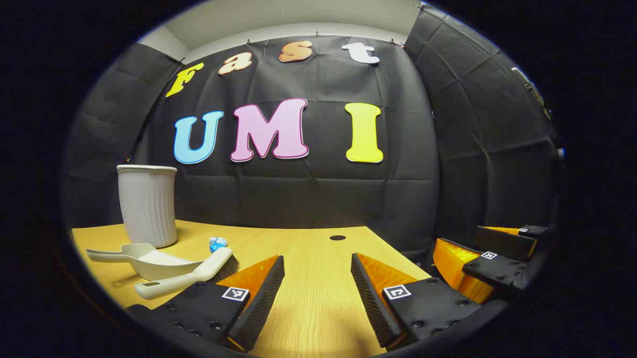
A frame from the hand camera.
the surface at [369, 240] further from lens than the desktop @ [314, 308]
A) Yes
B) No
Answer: A
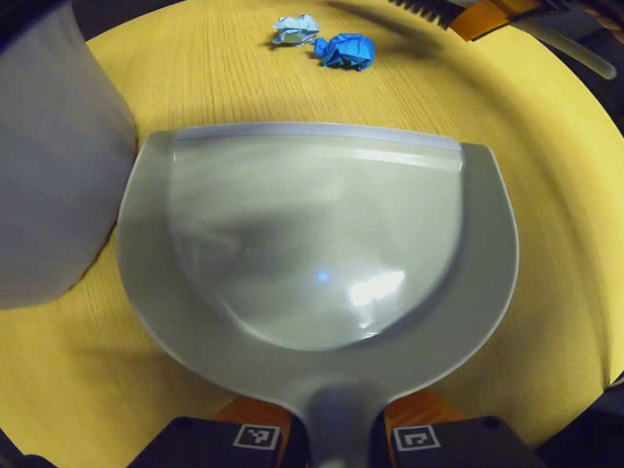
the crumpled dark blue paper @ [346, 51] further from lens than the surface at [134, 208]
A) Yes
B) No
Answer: A
